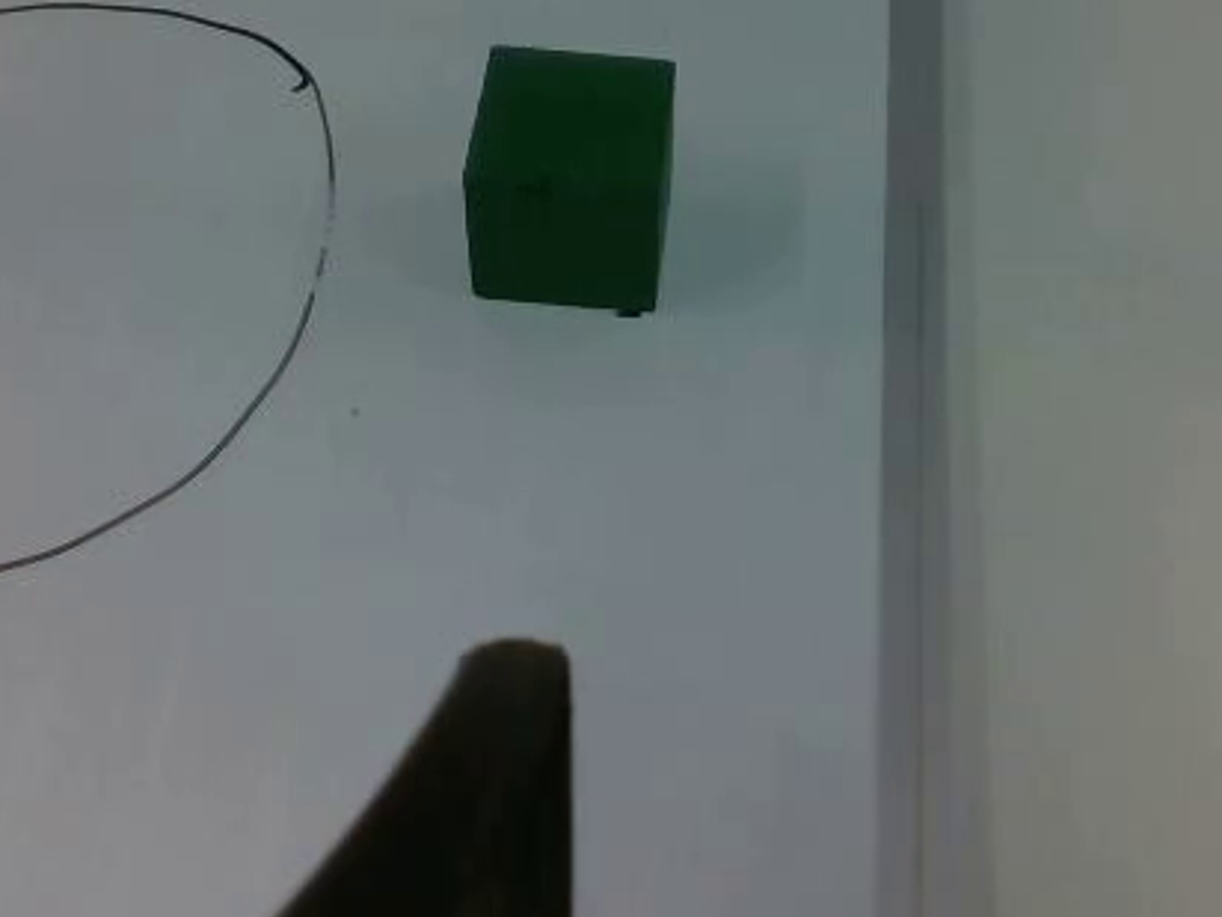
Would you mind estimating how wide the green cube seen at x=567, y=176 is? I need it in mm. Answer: 51 mm.
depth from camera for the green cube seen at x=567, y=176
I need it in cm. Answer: 44.8 cm.
